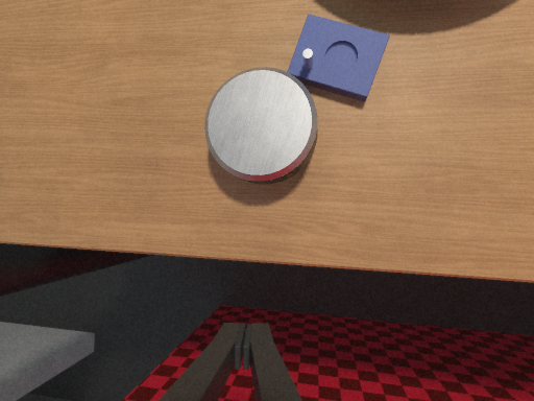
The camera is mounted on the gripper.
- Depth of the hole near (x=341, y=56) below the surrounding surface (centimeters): 0.3
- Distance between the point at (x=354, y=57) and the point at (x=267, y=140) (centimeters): 9.7
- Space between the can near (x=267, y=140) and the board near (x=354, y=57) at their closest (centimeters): 0.6
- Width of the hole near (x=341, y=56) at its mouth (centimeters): 2.5
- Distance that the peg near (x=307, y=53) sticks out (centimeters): 1.7
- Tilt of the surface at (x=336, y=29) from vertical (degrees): 90
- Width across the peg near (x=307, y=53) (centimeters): 0.7
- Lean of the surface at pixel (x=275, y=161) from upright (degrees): 90
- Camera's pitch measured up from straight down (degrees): 9
